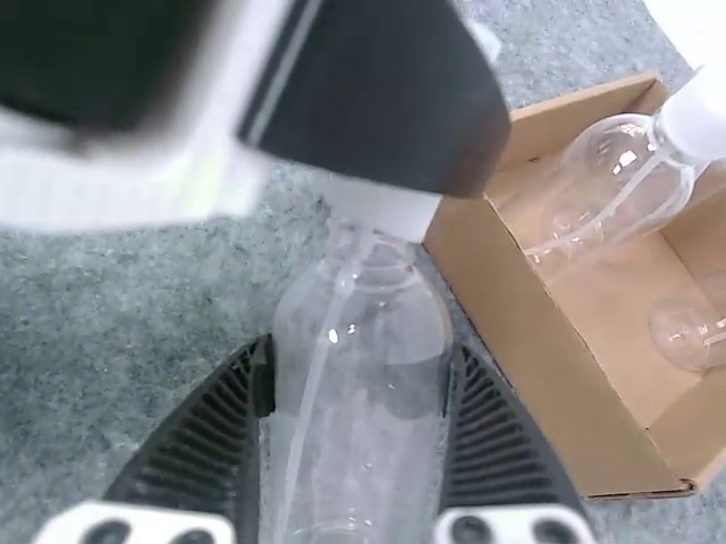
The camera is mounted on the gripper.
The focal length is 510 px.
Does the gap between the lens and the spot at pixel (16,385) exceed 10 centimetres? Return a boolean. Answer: True
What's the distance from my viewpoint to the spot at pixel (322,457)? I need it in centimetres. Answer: 12.9 centimetres
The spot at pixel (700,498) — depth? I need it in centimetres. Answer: 22.9 centimetres
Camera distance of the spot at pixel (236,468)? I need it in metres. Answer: 0.093 metres
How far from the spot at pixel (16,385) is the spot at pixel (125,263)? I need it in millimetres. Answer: 52 millimetres
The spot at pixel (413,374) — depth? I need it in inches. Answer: 4.9 inches
